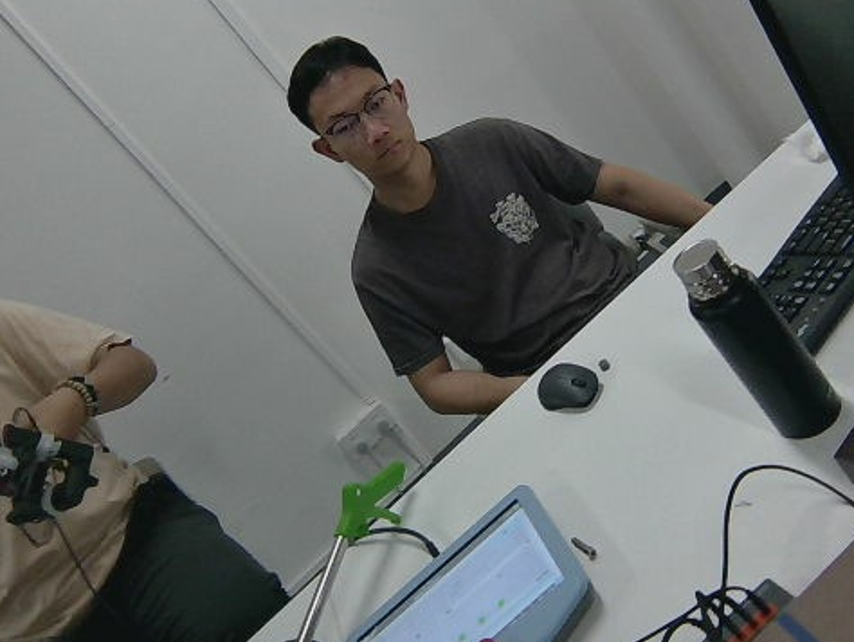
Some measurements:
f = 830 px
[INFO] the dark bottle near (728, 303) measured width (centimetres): 6.2
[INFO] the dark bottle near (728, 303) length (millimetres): 230
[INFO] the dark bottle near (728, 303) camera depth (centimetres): 77.5
